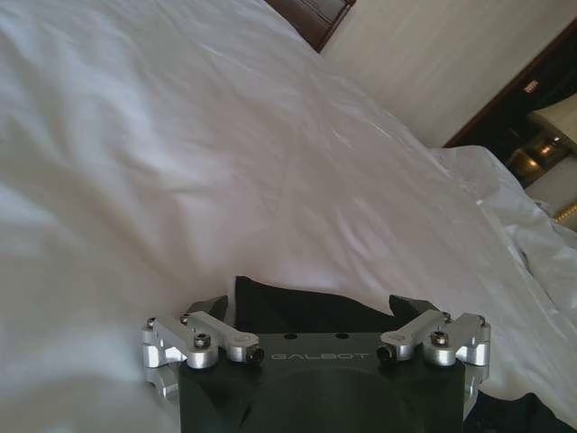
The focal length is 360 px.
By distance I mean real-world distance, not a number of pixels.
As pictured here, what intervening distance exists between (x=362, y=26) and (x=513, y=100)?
4.795 ft

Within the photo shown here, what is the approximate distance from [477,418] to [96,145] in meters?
0.370

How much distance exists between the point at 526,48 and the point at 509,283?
3.235 metres

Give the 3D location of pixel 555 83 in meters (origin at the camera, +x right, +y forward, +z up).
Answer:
(2.210, 2.947, 1.161)

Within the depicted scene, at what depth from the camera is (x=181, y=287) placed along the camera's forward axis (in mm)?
187

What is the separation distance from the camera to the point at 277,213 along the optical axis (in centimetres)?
28.6

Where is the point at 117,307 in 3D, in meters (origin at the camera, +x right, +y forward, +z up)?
(-0.076, 0.155, -0.037)

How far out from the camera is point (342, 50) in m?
3.022

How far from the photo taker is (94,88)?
26.9cm

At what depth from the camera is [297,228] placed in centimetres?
29.0

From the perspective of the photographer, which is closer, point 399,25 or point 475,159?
point 475,159

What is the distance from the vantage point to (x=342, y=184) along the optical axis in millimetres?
442

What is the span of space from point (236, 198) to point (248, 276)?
0.069 m

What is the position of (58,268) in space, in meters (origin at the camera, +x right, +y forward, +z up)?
(-0.100, 0.152, -0.020)

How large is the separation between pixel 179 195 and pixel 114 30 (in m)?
0.223

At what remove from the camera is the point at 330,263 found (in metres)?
0.294

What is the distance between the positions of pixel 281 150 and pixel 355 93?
0.744 m

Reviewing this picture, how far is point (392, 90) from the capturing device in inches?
125.60

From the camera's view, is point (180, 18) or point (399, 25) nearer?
point (180, 18)

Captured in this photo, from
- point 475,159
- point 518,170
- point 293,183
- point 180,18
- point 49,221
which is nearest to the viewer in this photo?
point 49,221

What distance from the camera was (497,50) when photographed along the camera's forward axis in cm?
296.6

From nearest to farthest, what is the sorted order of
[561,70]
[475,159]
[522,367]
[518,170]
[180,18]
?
[522,367] → [180,18] → [475,159] → [518,170] → [561,70]
